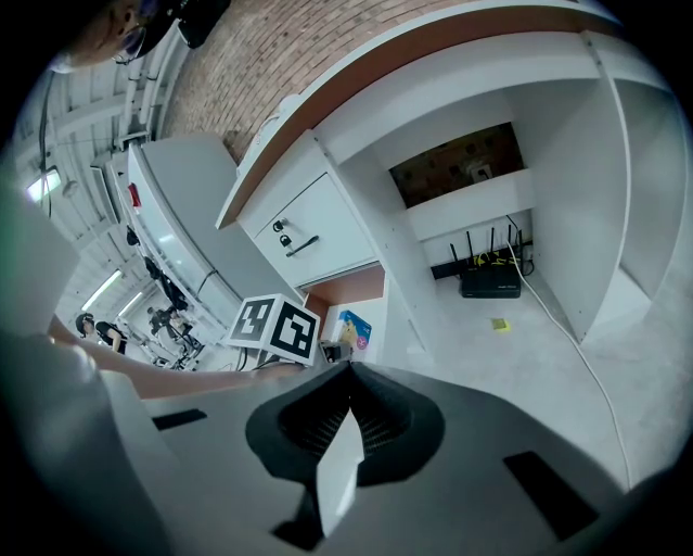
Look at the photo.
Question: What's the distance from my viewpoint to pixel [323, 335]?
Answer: 54.3cm

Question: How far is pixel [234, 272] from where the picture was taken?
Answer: 73.2cm

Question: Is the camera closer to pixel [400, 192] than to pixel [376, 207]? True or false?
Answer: false

